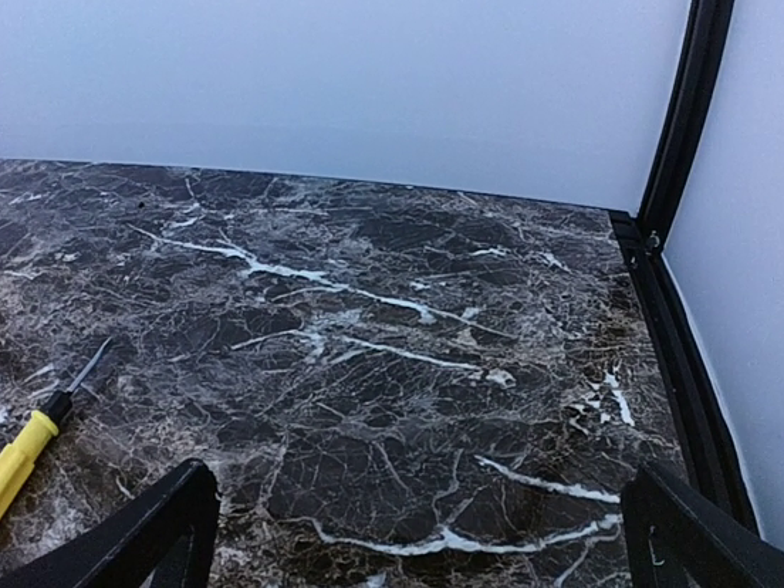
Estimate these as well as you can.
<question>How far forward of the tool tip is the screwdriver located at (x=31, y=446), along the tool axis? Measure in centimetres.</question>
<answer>5.8</answer>
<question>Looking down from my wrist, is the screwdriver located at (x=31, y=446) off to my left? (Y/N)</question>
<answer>Y</answer>
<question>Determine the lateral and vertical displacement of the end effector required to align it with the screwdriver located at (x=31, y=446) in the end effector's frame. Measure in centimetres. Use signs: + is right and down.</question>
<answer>[-20.3, 8.5]</answer>
